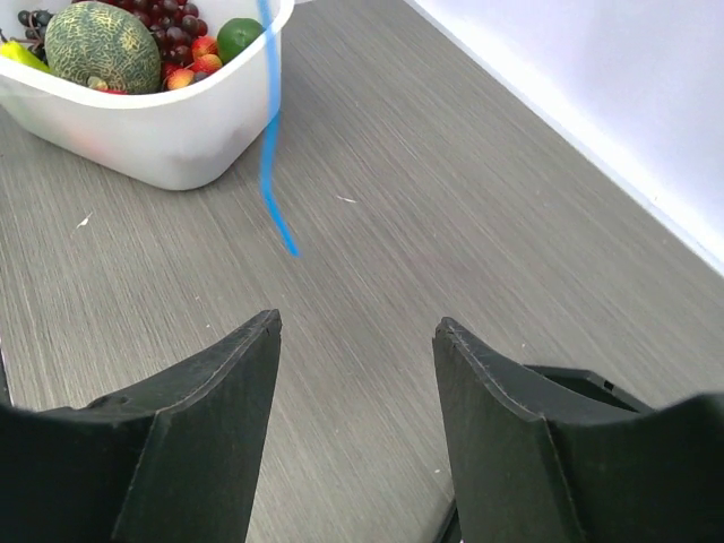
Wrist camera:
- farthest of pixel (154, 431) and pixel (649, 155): pixel (649, 155)
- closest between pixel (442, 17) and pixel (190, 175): pixel (190, 175)
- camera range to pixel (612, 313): 47 centimetres
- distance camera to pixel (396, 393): 41 centimetres
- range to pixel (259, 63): 47 centimetres
